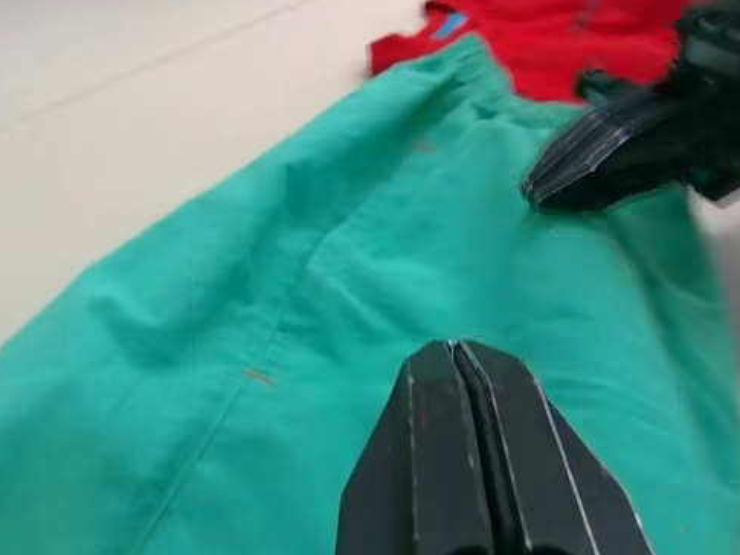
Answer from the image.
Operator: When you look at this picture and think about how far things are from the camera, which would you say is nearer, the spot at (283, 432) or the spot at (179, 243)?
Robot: The spot at (283, 432)
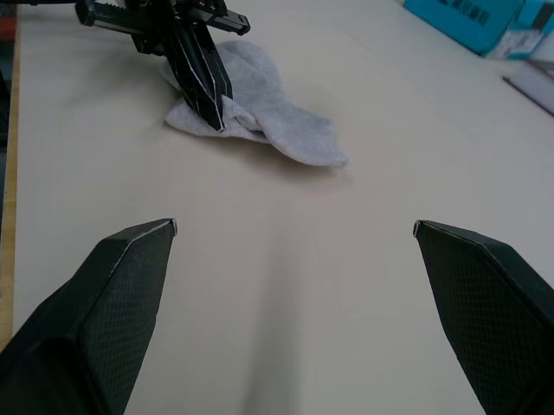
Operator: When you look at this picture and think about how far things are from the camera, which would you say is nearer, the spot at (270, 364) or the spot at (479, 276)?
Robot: The spot at (479, 276)
